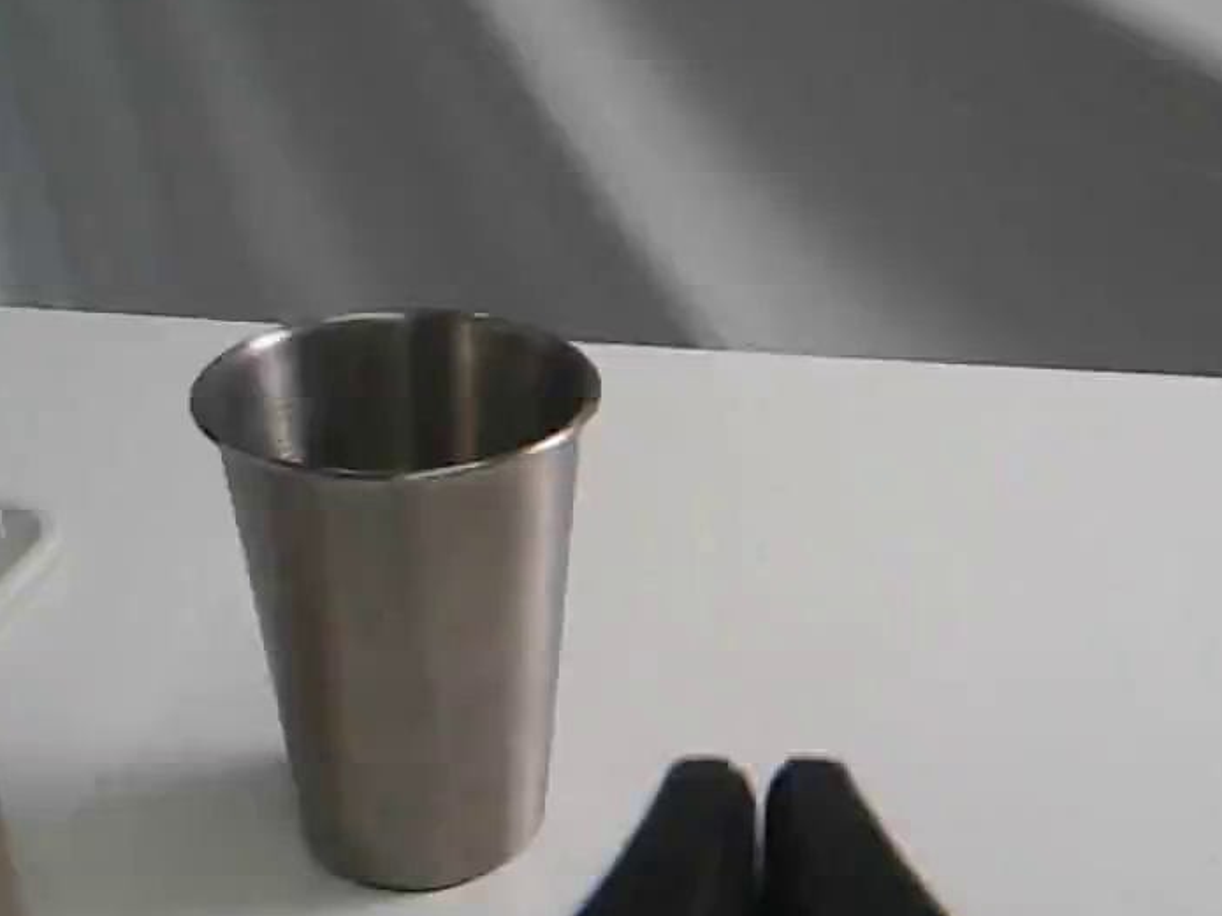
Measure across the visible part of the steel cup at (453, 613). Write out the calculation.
Physical size: about 13.9 cm
Endpoints: (373, 314), (517, 852)
Size in pixels = sqrt((517 - 373)^2 + (852 - 314)^2) = 557 px
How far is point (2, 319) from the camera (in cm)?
66.5
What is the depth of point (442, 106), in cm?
93.9
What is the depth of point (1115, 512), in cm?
60.8
